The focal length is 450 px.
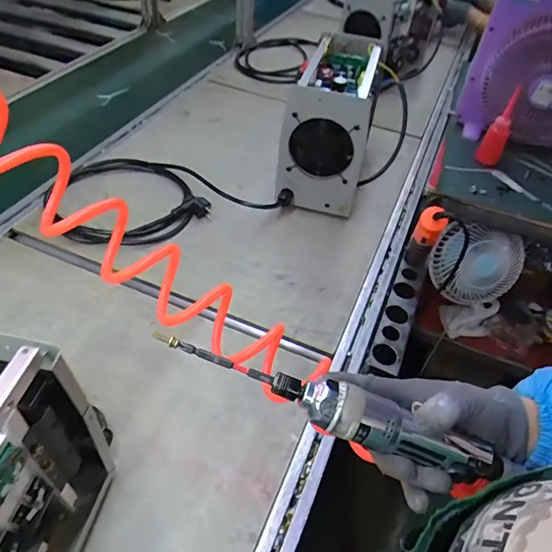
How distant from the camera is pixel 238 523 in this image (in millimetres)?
501

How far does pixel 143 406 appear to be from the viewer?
1.967 ft

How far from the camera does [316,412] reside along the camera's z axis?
0.350 metres

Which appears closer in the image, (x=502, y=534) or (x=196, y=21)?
(x=502, y=534)

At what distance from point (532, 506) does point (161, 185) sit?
0.833m

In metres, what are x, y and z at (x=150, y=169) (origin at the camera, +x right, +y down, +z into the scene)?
(-0.256, -0.217, 0.932)

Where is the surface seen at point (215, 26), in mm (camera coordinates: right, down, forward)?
(-195, -803, 1465)

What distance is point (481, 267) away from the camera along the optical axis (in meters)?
1.023

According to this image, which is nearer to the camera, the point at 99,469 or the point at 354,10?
the point at 99,469

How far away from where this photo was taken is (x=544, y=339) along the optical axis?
3.743ft

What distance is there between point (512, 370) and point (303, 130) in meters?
0.822

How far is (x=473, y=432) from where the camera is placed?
0.352 m

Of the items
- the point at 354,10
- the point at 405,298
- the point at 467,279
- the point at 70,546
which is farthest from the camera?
the point at 354,10

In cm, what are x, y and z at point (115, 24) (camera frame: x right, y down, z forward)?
(-58.6, -91.9, 166.4)

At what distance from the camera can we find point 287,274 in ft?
2.562

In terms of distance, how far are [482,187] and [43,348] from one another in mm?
828

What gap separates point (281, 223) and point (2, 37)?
1.448 metres

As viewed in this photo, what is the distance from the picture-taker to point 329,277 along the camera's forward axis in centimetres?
77.4

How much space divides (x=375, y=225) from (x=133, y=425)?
0.584 meters

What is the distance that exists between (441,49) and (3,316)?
149.7 cm

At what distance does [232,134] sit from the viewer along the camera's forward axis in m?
1.050

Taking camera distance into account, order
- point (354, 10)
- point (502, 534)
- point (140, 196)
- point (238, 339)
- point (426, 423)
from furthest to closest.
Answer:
point (354, 10) → point (140, 196) → point (238, 339) → point (426, 423) → point (502, 534)

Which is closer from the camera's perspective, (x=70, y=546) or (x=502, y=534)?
(x=502, y=534)
